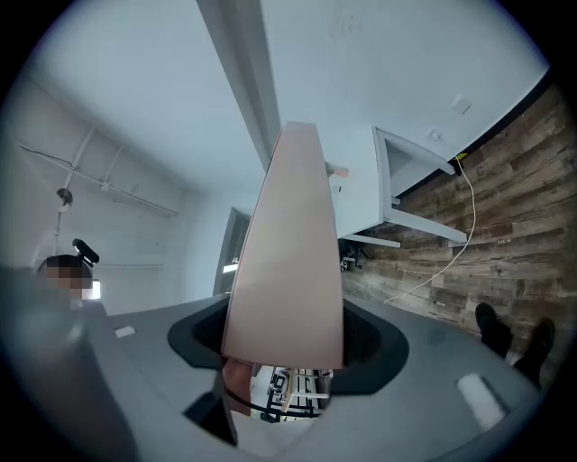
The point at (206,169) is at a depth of 1222 mm.
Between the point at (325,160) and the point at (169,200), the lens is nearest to the point at (325,160).
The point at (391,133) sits 624 mm from the camera.
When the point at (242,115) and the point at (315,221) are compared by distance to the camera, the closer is the point at (315,221).
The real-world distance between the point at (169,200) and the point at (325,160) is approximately 2343 mm.
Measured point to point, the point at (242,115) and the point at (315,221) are 826 mm apart.
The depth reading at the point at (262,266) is 95 mm.
